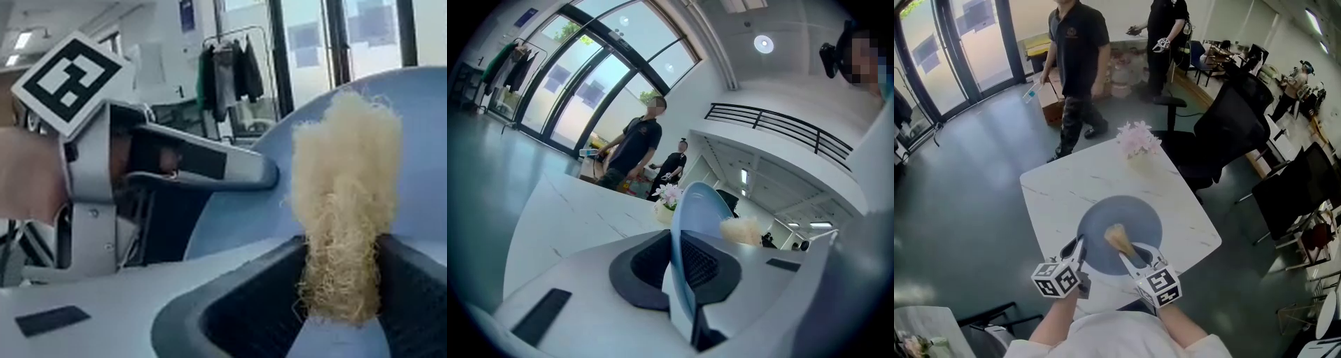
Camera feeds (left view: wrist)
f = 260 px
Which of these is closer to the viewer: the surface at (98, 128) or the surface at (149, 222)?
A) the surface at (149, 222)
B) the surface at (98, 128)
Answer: B)
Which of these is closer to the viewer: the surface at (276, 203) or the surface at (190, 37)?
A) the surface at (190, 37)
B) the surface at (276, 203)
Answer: B)
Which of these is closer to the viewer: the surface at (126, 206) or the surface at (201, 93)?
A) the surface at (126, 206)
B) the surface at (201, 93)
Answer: A)
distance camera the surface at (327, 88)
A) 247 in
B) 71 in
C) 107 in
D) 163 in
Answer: C)
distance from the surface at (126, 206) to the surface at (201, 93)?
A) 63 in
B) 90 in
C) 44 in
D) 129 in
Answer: D)
